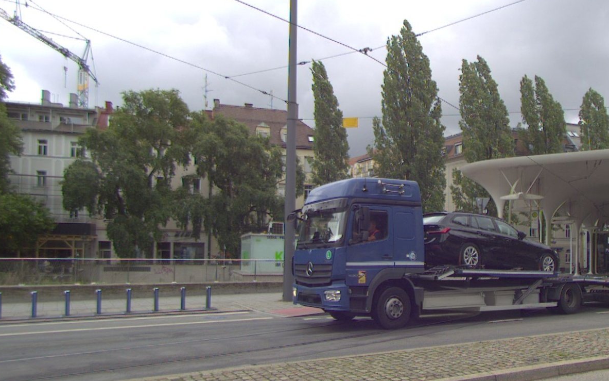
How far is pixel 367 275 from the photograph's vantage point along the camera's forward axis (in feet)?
33.3

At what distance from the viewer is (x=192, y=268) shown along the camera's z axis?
1999 inches

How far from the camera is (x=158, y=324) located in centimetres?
1091

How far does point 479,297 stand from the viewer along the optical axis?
11.4m

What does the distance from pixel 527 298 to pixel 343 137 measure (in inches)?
1883

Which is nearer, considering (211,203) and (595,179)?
(595,179)

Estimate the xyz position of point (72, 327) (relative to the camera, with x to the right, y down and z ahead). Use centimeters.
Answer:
(-452, 260, 1043)

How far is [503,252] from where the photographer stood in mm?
11678

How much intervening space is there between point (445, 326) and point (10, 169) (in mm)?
61718

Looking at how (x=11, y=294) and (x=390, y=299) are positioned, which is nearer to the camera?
(x=390, y=299)

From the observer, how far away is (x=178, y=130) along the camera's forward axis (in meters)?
52.3

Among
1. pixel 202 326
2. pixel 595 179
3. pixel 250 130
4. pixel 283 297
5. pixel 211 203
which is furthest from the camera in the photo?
pixel 250 130

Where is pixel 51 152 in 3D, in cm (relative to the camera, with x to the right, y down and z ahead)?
(-2825, -394, 6213)

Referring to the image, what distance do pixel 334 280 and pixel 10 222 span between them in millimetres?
47466

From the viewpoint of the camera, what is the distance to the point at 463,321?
10437 mm

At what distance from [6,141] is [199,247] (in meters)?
22.4

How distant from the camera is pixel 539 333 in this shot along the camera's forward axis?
753 centimetres

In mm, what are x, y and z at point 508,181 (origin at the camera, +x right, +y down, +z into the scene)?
(12090, -594, 29011)

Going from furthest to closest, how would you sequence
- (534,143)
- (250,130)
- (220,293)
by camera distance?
(534,143)
(250,130)
(220,293)

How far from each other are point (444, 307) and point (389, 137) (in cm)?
5026

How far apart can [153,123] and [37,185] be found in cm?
2021

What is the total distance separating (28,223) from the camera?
5222 cm

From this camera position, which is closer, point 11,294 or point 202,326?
point 202,326
